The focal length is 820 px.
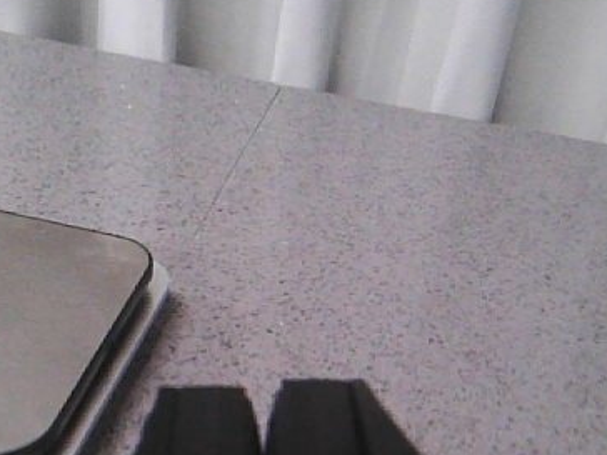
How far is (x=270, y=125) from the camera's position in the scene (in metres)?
0.609

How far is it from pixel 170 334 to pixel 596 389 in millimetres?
206

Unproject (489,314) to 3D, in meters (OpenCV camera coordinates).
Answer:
(0.099, 0.046, 0.448)

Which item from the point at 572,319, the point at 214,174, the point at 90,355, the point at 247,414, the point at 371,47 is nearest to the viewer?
the point at 247,414

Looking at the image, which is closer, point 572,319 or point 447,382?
point 447,382

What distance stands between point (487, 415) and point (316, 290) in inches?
4.38

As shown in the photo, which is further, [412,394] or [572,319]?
[572,319]

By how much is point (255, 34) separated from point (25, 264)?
0.386 metres

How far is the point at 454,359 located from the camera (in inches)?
16.19

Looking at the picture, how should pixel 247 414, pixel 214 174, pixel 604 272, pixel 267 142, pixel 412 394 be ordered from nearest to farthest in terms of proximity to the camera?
pixel 247 414 → pixel 412 394 → pixel 604 272 → pixel 214 174 → pixel 267 142

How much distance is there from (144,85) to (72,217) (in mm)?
201

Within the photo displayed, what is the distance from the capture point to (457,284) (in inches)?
18.37

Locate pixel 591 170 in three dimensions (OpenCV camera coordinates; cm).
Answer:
(20.7, -4.1, 61.3)

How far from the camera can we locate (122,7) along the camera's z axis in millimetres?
683

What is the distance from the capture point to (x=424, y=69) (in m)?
0.679

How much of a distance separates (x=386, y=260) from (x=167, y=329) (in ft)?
0.463

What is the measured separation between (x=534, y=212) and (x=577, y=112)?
0.561 ft

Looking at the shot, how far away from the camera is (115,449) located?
331 millimetres

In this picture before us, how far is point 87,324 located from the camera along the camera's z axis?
337 mm

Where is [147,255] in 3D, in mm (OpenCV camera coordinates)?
(-73, 13, 382)

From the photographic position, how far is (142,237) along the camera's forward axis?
46.2 cm

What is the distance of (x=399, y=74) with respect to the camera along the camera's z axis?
69.3 cm

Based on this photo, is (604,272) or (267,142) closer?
(604,272)
